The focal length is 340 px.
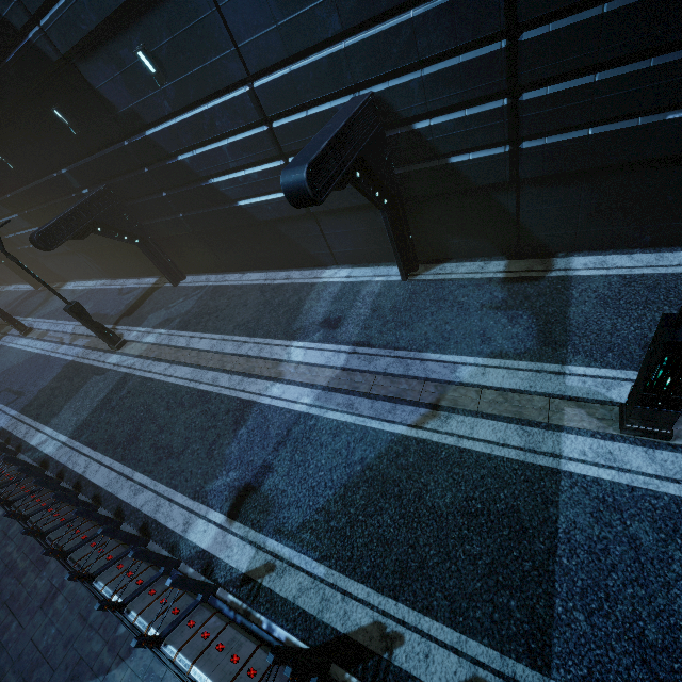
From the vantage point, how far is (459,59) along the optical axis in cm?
667

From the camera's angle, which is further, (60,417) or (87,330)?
(87,330)

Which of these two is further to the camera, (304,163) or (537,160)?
(537,160)

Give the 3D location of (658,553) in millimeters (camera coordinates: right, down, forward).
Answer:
(4423, 2966, 4758)

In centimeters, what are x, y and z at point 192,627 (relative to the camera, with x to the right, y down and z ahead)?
(-255, 490, 584)

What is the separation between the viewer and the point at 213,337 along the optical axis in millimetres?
12641

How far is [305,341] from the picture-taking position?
34.6ft

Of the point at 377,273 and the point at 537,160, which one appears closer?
the point at 537,160

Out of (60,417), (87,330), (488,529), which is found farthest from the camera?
(87,330)

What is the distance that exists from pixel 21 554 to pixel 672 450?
14821 millimetres

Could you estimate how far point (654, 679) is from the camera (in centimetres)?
408

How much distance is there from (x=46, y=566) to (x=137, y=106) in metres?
13.2

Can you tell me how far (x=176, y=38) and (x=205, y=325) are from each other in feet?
28.2

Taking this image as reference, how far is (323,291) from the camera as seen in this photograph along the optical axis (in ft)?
39.3

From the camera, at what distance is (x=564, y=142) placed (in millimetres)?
7004

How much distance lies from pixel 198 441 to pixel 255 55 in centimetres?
991

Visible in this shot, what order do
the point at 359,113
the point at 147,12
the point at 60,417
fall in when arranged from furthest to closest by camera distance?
1. the point at 60,417
2. the point at 147,12
3. the point at 359,113

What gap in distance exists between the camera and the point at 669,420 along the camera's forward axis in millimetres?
5203

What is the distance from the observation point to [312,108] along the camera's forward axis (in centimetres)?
852

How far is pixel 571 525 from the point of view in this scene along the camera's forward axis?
5.30 meters

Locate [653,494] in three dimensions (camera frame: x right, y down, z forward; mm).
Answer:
(4751, 2339, 5180)

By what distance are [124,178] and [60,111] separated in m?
2.61

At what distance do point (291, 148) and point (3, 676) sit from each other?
13.7 metres
